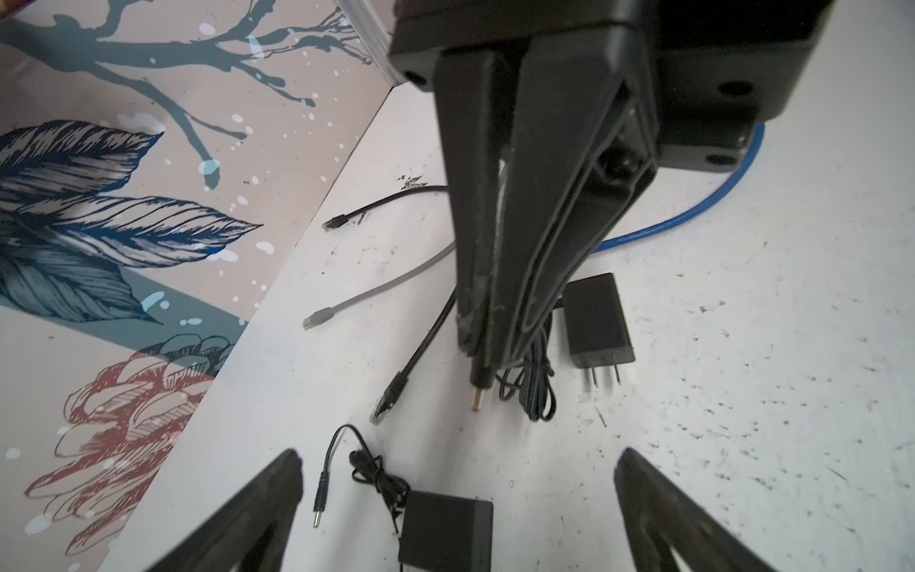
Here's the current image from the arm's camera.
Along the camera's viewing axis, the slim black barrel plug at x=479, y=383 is 0.102 m out.
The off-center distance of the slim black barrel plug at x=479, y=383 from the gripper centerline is 0.009 m to the right.
